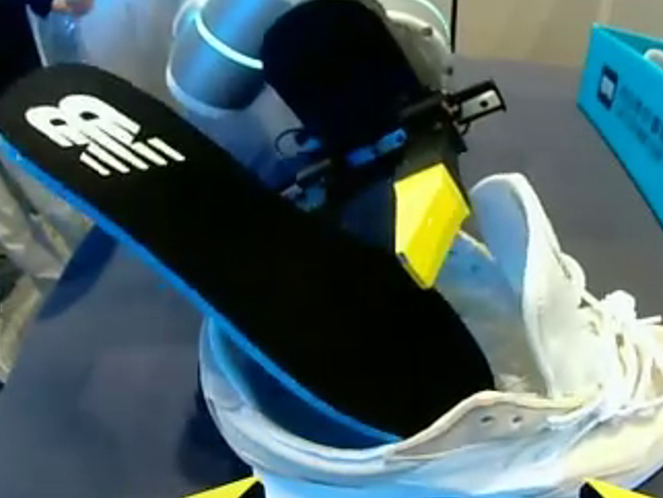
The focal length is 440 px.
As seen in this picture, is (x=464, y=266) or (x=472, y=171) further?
(x=472, y=171)

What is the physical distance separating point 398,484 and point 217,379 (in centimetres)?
9.1

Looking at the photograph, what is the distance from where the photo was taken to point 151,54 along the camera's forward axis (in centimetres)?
195.8

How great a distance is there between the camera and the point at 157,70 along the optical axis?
6.618ft

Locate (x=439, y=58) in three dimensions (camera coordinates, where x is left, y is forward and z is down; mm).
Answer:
(-66, 272, -133)

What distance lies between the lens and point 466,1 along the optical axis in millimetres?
1350

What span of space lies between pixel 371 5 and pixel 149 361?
0.926ft

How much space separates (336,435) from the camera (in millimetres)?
164

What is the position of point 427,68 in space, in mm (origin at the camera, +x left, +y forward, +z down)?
(-48, 223, -102)

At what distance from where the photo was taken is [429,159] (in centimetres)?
16.7

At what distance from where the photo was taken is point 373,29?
0.191 meters

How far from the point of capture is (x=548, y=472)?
16.0cm

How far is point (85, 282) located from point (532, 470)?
1.407ft

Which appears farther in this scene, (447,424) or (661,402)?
(661,402)

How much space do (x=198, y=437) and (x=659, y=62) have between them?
0.696m

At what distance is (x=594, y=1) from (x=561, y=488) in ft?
5.884

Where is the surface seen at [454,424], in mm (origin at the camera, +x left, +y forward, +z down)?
(-41, 136, 60)

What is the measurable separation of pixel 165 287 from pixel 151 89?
6.969ft

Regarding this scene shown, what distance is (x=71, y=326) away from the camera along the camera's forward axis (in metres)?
0.357

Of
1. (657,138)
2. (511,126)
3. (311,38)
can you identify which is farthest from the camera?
(511,126)

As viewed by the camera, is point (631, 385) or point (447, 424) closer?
point (447, 424)

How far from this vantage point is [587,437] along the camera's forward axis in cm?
16.0

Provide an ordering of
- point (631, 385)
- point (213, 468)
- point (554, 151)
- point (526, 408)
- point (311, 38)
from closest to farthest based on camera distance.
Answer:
point (526, 408) → point (631, 385) → point (311, 38) → point (213, 468) → point (554, 151)
